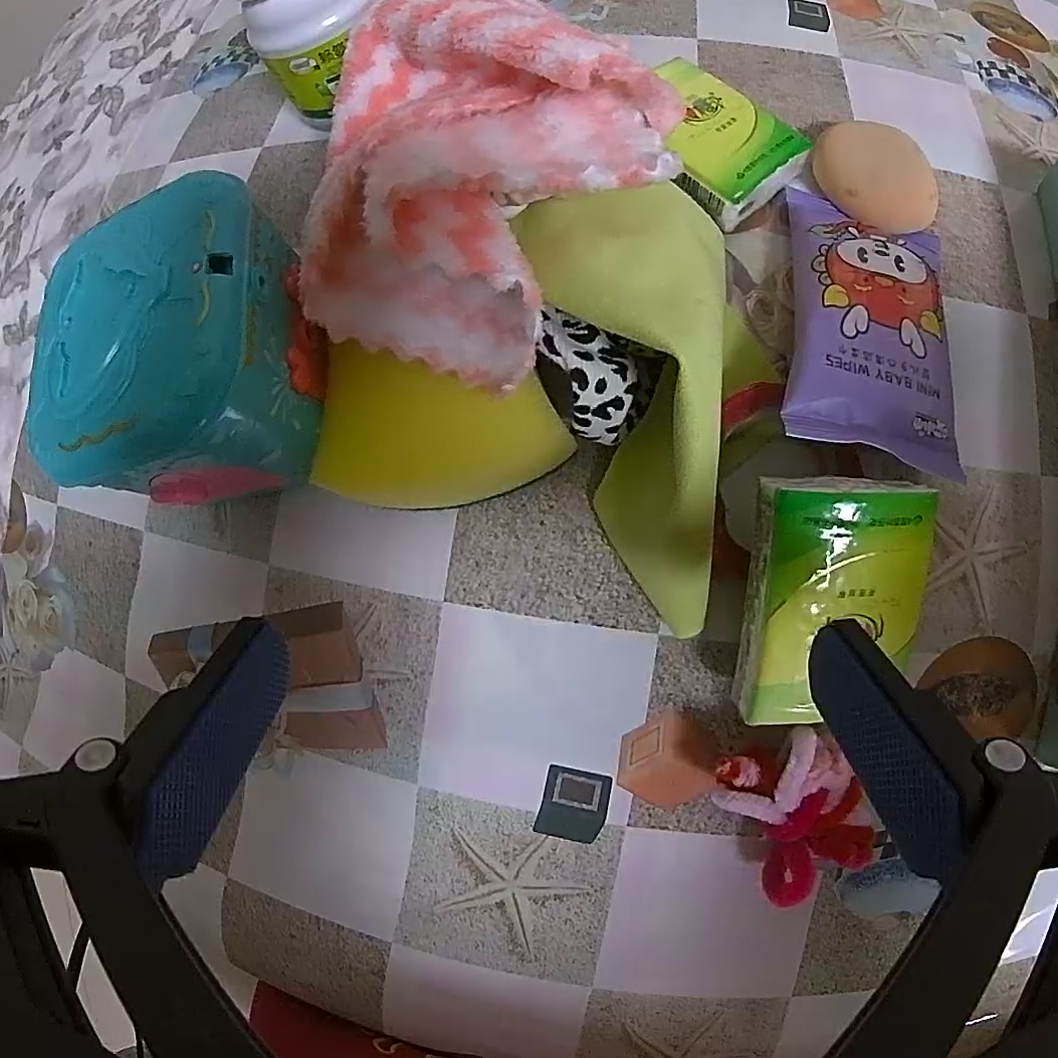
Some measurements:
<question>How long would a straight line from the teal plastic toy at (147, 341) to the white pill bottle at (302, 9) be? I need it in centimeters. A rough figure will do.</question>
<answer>14</answer>
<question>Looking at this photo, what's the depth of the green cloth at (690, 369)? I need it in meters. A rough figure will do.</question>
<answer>0.13</answer>
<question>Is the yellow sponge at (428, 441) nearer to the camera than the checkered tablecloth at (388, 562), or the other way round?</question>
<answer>yellow sponge</answer>
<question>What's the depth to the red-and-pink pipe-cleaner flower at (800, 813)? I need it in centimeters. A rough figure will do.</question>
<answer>14</answer>
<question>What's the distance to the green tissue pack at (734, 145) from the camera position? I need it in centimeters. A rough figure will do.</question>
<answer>18</answer>
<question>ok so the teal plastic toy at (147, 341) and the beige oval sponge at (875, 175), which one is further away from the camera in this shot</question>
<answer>beige oval sponge</answer>
